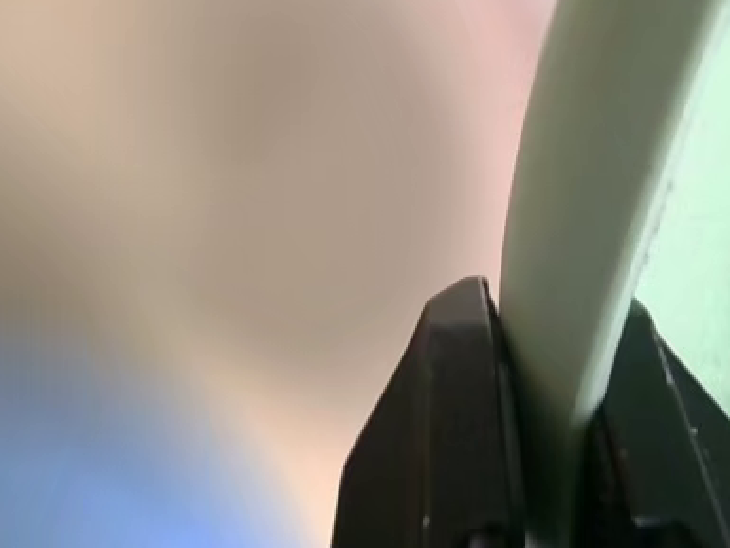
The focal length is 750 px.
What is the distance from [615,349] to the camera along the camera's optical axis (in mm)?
64

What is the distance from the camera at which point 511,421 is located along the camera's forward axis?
6.3cm

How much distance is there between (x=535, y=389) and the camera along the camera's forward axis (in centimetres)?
6.9

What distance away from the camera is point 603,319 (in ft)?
0.20

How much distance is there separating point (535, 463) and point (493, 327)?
0.045 ft

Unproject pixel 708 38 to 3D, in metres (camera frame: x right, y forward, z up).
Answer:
(0.029, 0.060, 0.020)

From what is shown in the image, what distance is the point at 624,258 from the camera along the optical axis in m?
0.06

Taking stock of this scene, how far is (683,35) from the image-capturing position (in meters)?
0.06

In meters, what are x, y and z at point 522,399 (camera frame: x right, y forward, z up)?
(0.015, 0.071, -0.012)

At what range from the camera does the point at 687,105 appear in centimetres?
6.0

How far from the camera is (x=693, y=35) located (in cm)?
5.9

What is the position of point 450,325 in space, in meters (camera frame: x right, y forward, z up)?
(0.008, 0.073, -0.005)

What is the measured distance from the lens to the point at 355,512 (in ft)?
0.21
